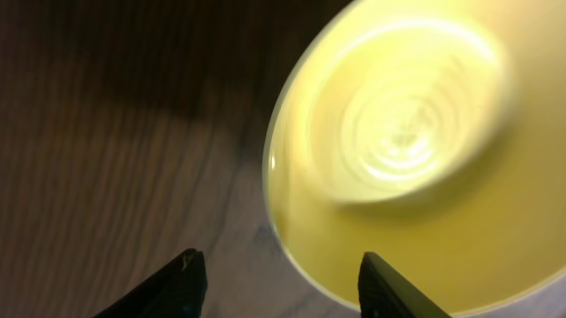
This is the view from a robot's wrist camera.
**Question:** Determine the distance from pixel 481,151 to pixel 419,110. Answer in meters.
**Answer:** 0.035 meters

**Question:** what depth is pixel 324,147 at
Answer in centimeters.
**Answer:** 13.3 centimeters

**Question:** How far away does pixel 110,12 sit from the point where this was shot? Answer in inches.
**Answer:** 4.7 inches

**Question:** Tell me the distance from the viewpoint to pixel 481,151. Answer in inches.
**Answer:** 5.5 inches

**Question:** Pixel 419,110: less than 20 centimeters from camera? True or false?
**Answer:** True

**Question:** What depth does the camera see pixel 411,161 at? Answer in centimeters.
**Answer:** 13.9 centimeters

